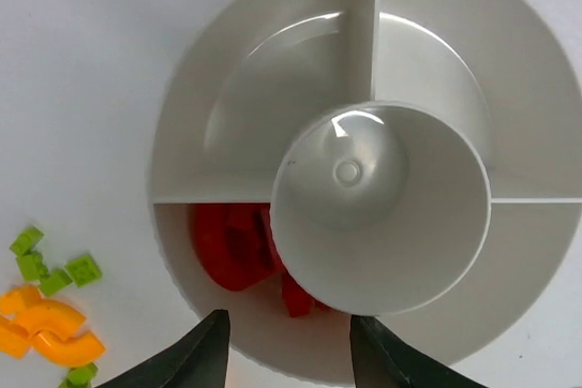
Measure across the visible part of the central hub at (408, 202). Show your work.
Real size ~ 6.0 cm
Edges: (274, 229), (489, 186)
Apparent size = sqrt((489 - 274)**2 + (229 - 186)**2) = 219 px
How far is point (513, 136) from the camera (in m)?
0.174
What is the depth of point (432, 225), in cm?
14.8
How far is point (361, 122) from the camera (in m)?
0.197
